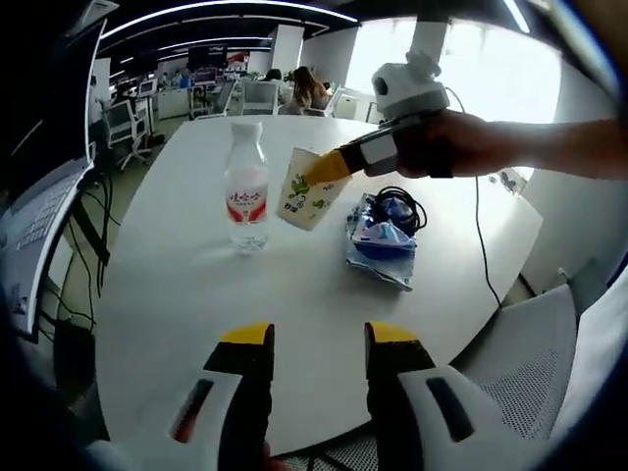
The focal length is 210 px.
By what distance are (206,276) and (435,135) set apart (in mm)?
307

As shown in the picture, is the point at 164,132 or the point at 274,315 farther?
the point at 164,132

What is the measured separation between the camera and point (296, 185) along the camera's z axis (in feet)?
0.702

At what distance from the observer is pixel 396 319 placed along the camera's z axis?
0.775 feet

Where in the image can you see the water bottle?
(246, 186)

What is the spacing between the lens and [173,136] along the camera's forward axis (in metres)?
0.587

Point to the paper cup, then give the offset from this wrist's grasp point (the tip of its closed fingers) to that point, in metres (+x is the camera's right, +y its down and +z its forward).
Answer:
[302,189], offset (-0.016, -0.097, 0.089)

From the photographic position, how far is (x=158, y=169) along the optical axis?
0.406 meters

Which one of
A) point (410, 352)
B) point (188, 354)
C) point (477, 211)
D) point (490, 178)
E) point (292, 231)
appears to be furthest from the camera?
point (490, 178)

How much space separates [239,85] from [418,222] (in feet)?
8.514

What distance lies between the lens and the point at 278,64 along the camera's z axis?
4.070 meters

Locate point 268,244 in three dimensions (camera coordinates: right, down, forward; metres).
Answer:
(-0.075, 0.016, 0.295)

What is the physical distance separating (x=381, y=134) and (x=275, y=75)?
9.104 feet

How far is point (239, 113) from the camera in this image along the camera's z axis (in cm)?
210.3

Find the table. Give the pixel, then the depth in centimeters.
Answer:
(167, 295), 19.9 centimeters

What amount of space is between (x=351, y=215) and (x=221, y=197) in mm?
248

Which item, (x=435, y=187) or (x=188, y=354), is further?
(x=435, y=187)

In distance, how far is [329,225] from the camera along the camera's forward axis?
0.351 m

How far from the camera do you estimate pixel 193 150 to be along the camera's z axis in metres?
0.504

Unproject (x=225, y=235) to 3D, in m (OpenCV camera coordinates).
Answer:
(-0.145, 0.001, 0.292)
